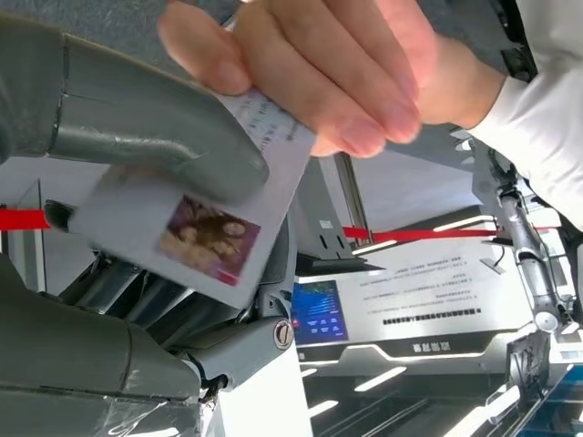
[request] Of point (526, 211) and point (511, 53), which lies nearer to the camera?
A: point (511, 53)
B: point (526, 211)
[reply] A
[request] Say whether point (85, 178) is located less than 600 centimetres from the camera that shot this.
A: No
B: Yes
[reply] B
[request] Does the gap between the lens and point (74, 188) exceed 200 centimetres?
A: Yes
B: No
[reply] A
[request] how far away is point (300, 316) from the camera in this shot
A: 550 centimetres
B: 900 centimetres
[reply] B
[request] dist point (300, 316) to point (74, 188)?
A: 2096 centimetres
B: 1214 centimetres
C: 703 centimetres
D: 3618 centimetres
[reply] C
